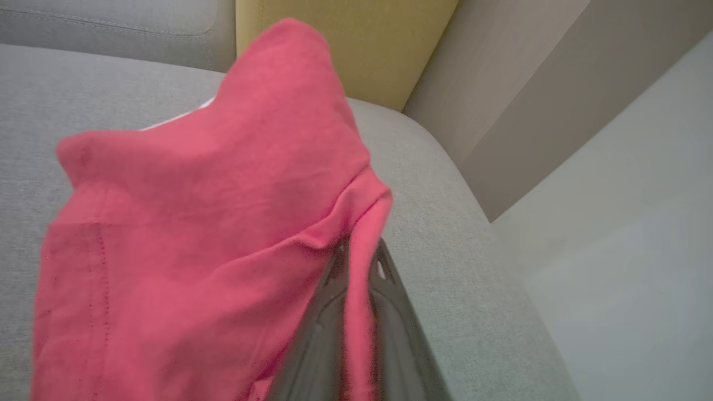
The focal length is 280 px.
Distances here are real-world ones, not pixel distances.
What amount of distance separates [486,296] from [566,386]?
0.101m

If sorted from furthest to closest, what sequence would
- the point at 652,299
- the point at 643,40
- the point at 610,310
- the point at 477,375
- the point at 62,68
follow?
1. the point at 610,310
2. the point at 652,299
3. the point at 643,40
4. the point at 62,68
5. the point at 477,375

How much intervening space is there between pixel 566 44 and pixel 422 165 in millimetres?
214

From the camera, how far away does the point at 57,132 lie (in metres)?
0.189

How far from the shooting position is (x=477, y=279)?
0.261m

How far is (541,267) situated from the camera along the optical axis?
0.575 m

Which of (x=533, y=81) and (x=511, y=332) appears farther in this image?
(x=533, y=81)

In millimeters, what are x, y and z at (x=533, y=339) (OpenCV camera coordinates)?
(160, 105, 245)

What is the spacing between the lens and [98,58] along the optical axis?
0.860ft

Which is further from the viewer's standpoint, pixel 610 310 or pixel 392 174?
pixel 610 310

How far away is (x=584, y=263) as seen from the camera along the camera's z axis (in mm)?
496

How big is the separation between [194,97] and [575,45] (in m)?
0.430

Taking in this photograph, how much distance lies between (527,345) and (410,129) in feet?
1.030

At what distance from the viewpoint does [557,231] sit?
0.541m

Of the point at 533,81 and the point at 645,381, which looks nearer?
the point at 533,81

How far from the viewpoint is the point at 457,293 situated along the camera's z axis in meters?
0.241

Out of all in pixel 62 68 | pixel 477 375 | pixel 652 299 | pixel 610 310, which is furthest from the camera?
pixel 610 310

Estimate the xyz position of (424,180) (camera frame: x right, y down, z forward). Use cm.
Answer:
(8.1, -5.1, 32.9)

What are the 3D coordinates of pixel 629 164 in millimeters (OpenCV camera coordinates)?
(444, -97, 430)

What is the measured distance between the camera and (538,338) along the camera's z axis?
0.814ft

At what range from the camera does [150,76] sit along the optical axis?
0.883ft

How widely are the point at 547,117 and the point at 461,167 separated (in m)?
0.139

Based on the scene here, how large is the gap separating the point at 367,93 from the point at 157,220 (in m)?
0.445
